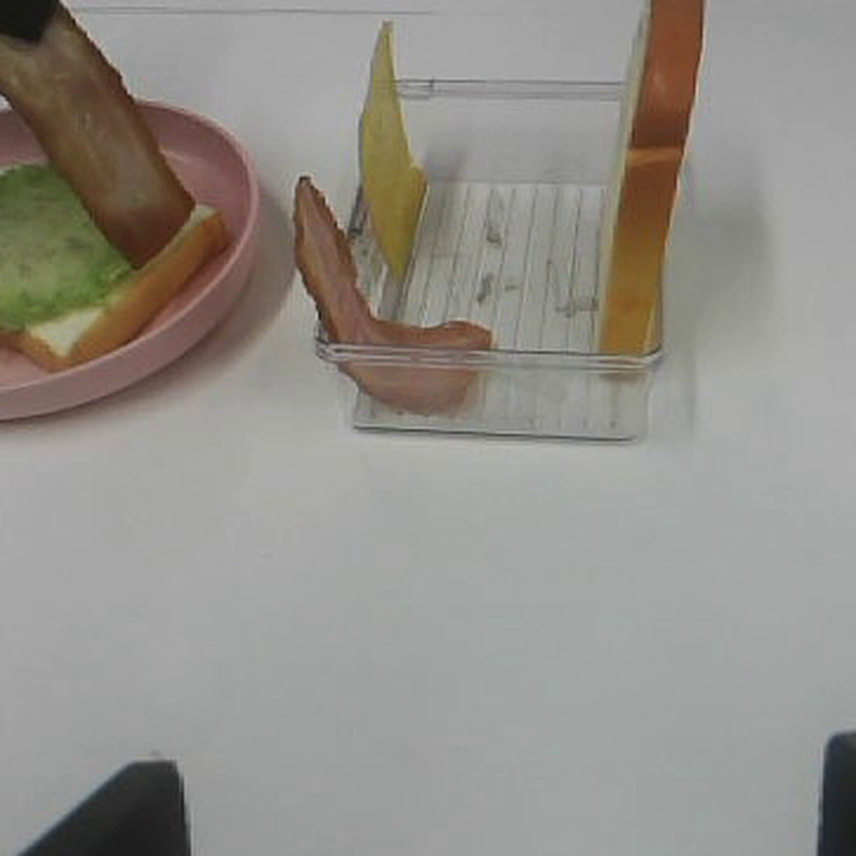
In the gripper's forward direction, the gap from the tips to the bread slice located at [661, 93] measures 33.8 centimeters.
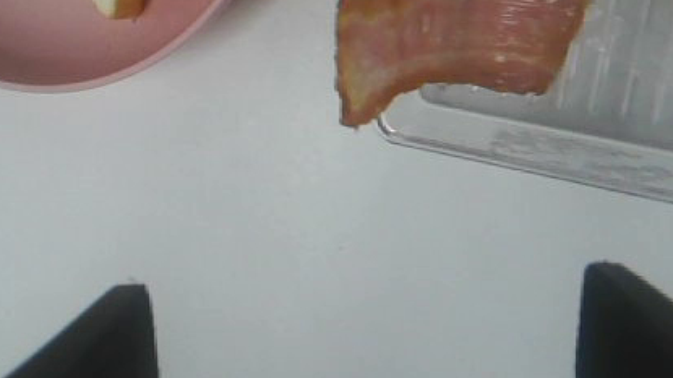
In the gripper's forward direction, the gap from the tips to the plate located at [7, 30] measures 22.5 centimeters.
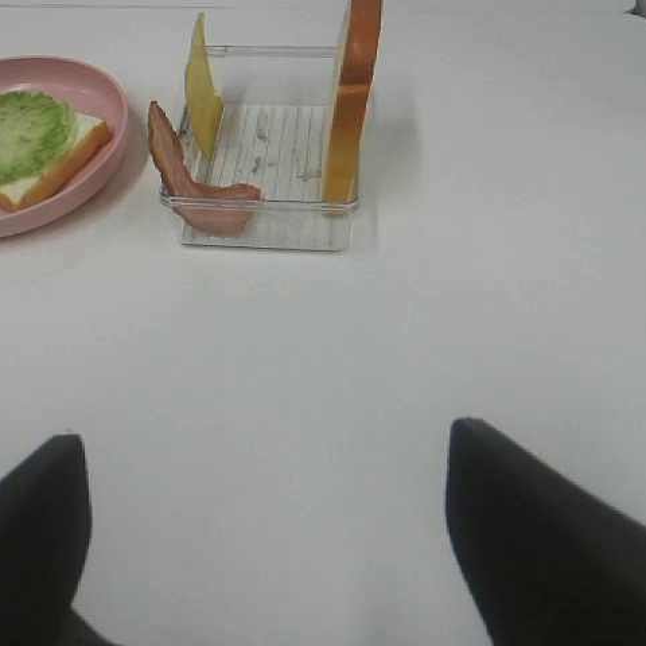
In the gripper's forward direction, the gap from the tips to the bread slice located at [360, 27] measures 34.5 centimeters.
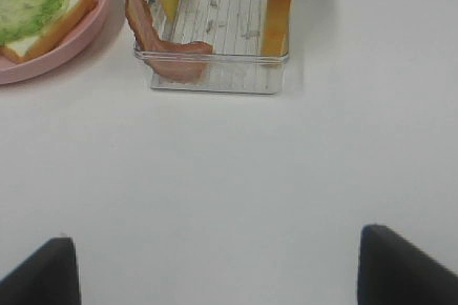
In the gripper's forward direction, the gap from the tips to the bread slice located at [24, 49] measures 38.4 centimeters.
